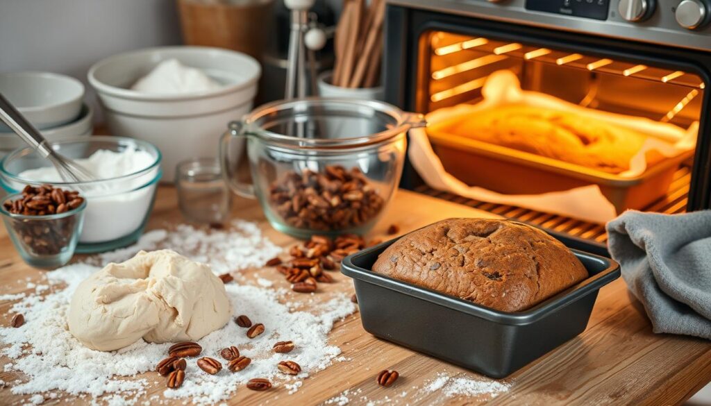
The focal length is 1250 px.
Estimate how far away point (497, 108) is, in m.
1.549
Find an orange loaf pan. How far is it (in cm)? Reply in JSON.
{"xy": [546, 171], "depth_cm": 145.2}
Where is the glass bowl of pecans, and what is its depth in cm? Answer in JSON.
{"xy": [319, 162], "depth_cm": 143.3}
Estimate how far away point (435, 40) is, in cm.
151.0
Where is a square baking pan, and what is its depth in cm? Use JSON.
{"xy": [473, 320], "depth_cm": 115.1}
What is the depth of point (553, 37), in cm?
137.8
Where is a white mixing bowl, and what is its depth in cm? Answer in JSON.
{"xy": [176, 112], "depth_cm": 155.4}
